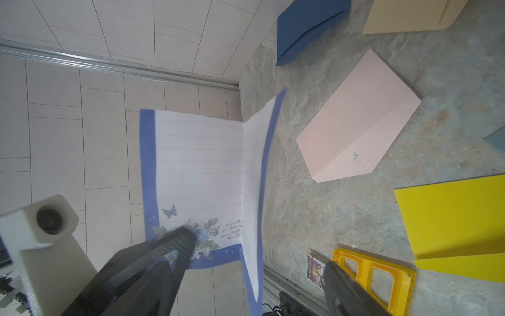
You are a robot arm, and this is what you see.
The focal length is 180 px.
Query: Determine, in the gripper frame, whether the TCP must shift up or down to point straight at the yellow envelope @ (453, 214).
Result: You'd move down.
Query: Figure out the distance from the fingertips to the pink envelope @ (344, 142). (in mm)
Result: It measures 344 mm.
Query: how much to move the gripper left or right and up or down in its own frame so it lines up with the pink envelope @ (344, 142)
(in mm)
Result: Go 199 mm to the right and 28 mm down.
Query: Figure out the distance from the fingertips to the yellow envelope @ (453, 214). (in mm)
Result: It measures 302 mm.
